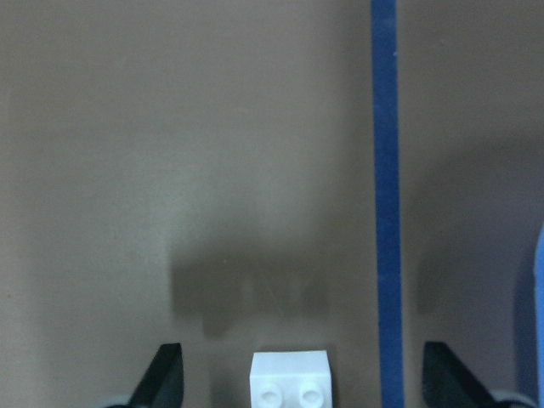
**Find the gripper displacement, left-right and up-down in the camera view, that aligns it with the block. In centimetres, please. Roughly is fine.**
Left 1 cm, down 1 cm.

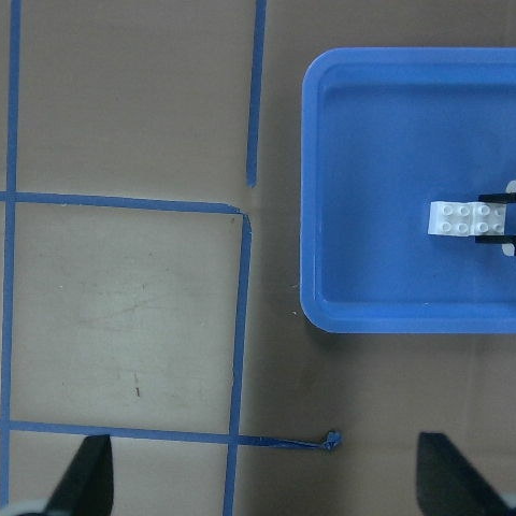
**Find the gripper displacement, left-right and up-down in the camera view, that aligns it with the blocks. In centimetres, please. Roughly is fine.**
Right 21 cm, up 6 cm.

